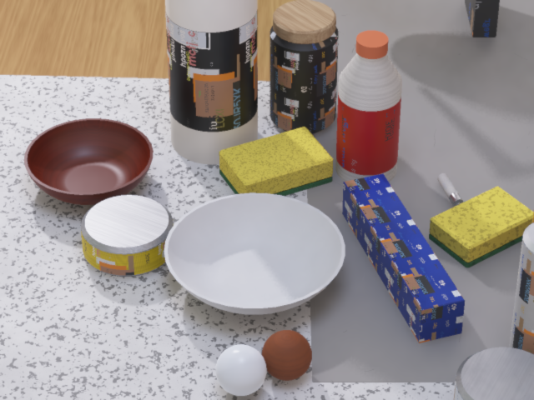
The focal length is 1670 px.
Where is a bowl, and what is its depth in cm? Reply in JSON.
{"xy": [254, 252], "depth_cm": 154.4}
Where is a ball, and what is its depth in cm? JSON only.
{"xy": [287, 355], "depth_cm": 139.0}
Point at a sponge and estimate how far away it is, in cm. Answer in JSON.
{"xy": [481, 227], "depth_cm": 154.0}
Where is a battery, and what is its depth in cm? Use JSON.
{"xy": [450, 189], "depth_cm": 161.1}
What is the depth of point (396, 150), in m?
1.625
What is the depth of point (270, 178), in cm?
159.6
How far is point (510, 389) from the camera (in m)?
1.359
